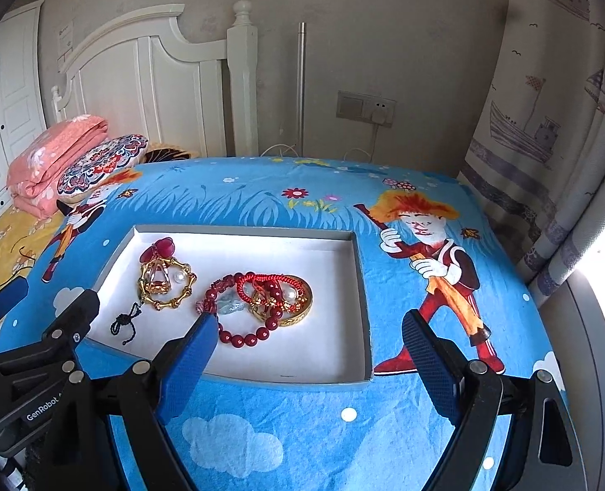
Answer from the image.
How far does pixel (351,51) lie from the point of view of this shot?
Around 58.3 centimeters.
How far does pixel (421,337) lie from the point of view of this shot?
Around 8.9 centimeters.
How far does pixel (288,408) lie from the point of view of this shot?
Around 18.0 centimeters.
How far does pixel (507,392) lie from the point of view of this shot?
Around 5.3 centimeters.
